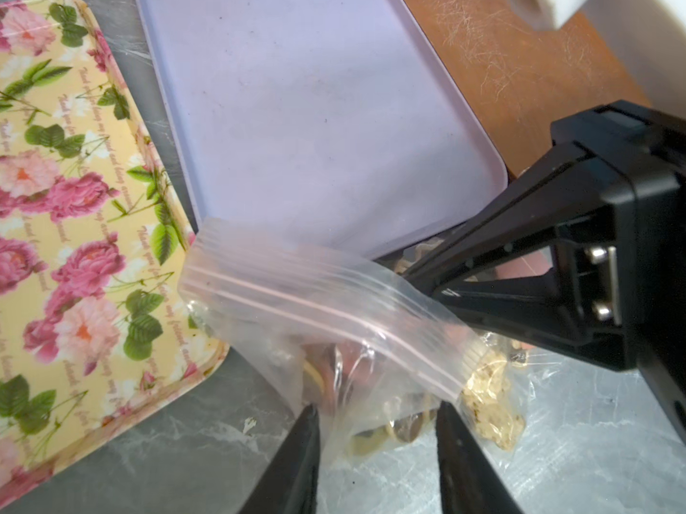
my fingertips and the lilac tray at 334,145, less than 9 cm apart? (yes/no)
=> no
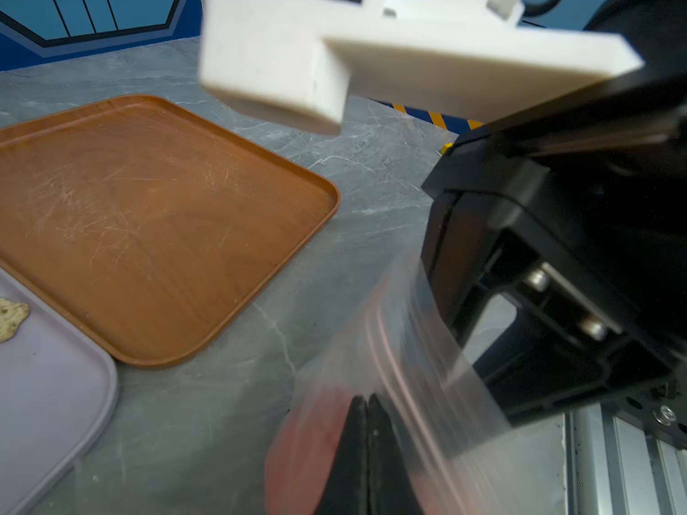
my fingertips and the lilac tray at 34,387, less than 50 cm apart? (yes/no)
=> yes
